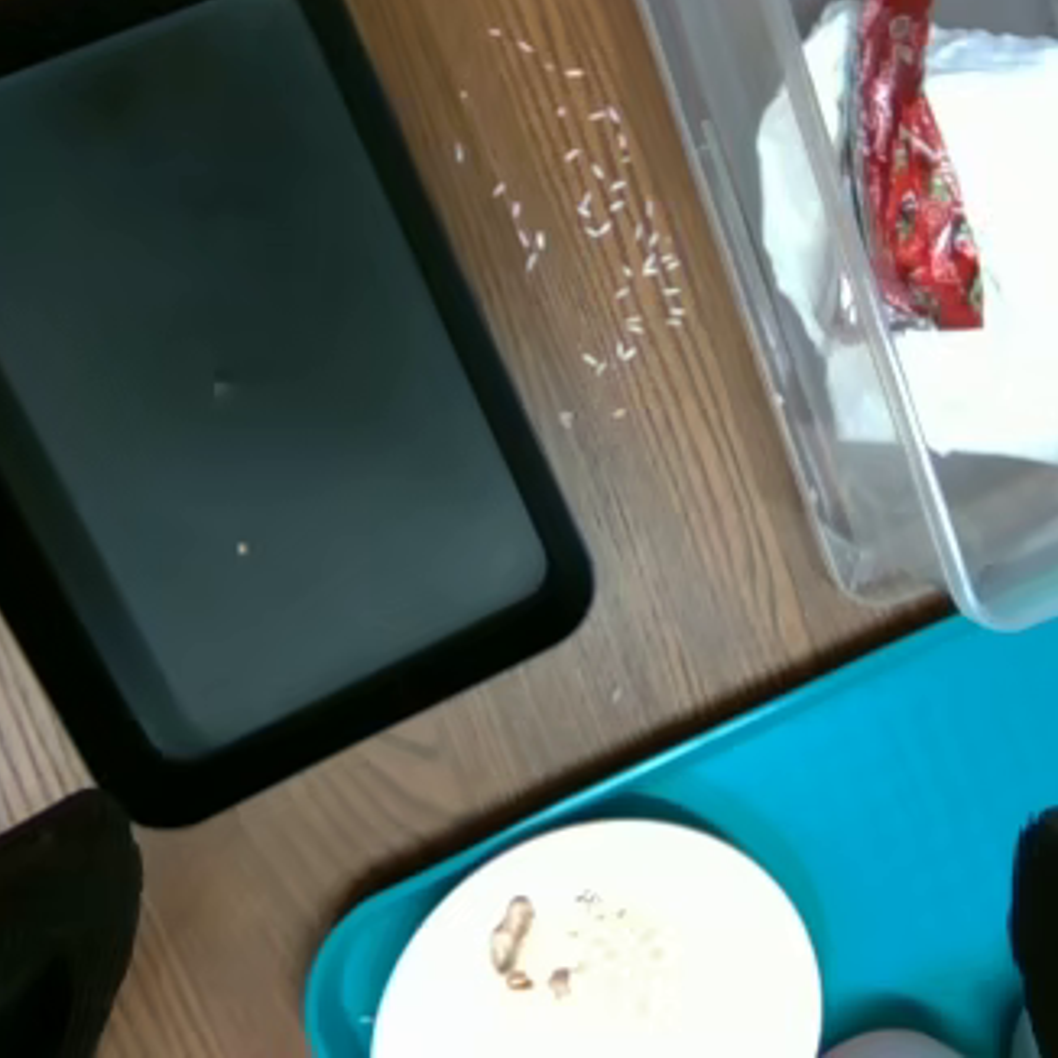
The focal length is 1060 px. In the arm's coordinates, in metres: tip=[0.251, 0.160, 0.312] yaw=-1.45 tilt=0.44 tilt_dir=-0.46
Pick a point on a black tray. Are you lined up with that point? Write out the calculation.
Black tray: pixel (92, 183)
Where the gripper would land: (371, 491)
Gap right in the picture ≈ -0.096 m
Gap up in the picture ≈ 0.110 m
Picture right, in the arm's axes = (cos(yaw), sin(yaw)) = (cos(-1.45), sin(-1.45)) = (0.121, -0.993)
Picture up, in the arm's axes = (-sin(yaw), cos(yaw)) = (0.993, 0.121)
Move = gap right · picture right + gap up · picture up = -0.096 · (0.121, -0.993) + 0.110 · (0.993, 0.121) = (0.098, 0.109) m
Target = tip + move = (0.251, 0.160) + (0.098, 0.109) = (0.349, 0.269) m
Distance to move = √(0.098² + 0.109²) = 0.147 m
Lined up (within 0.02 m)? 0.147 ≥ 0.02, so no
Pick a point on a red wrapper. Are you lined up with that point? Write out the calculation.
Red wrapper: pixel (920, 241)
Where the gripper would land: (371, 491)
Gap right in the picture ≈ 0.203 m
Gap up in the picture ≈ 0.097 m
Picture right, in the arm's axes = (cos(yaw), sin(yaw)) = (cos(-1.45), sin(-1.45)) = (0.121, -0.993)
Picture up, in the arm's axes = (-sin(yaw), cos(yaw)) = (0.993, 0.121)
Move = gap right · picture right + gap up · picture up = 0.203 · (0.121, -0.993) + 0.097 · (0.993, 0.121) = (0.121, -0.190) m
Target = tip + move = (0.251, 0.160) + (0.121, -0.190) = (0.372, -0.030) m
Distance to move = √(0.121² + (-0.190)²) = 0.225 m
Lined up (within 0.02 m)? 0.225 ≥ 0.02, so no
